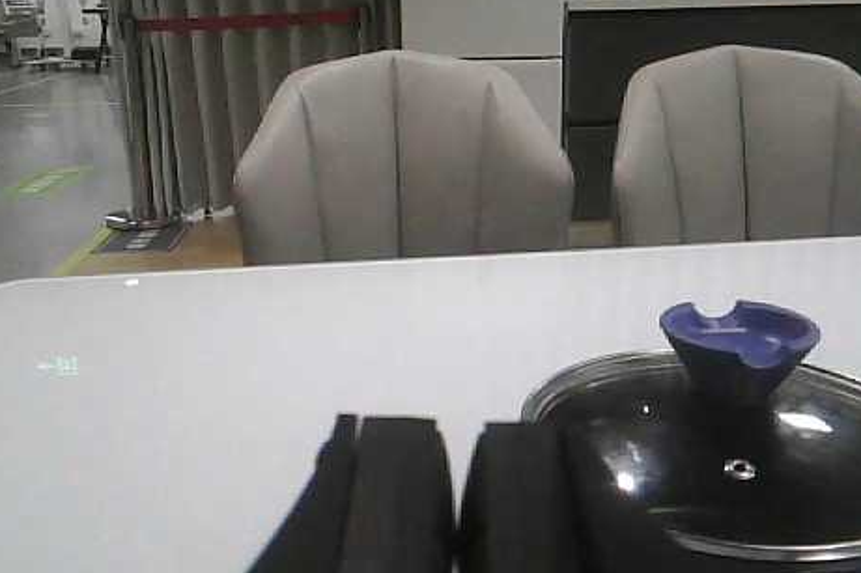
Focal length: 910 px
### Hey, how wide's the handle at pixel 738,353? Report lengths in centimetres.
4.6 cm

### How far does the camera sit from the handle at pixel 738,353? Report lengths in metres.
0.341 m

